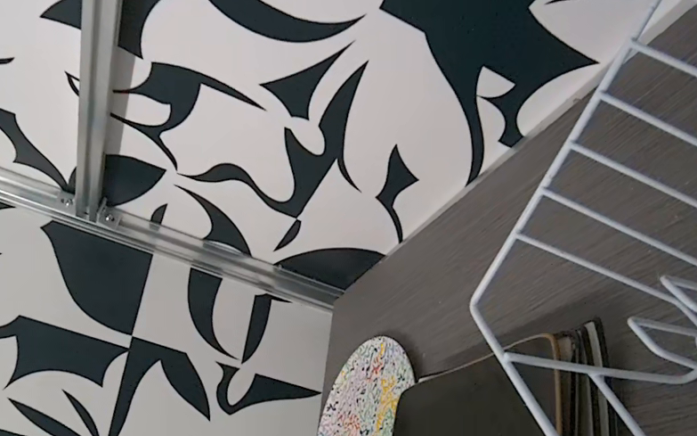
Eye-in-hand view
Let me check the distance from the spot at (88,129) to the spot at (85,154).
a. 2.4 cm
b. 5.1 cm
b.
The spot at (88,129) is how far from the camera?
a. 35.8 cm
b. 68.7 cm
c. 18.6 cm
b.
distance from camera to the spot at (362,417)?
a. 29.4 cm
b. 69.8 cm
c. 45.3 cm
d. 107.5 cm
b.
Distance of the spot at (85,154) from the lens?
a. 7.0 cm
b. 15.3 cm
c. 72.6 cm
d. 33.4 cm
c.
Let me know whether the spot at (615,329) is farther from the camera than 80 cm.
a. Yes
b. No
b.
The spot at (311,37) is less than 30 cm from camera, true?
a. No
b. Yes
a.
